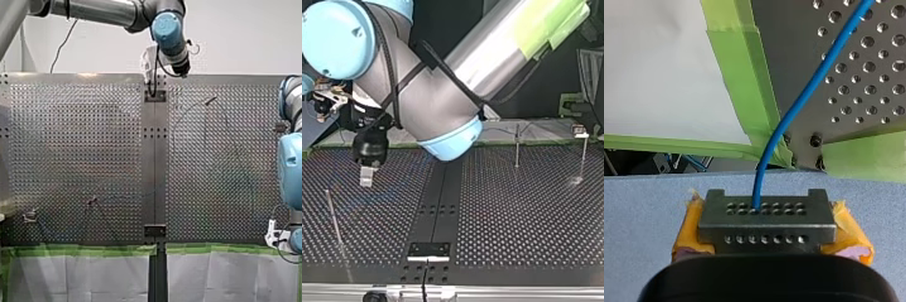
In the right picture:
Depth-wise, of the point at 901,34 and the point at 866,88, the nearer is the point at 901,34.
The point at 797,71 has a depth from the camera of 30 centimeters.
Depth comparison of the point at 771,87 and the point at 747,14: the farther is the point at 771,87.
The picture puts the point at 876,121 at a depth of 31 centimeters.
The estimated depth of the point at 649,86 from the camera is 38 centimeters.
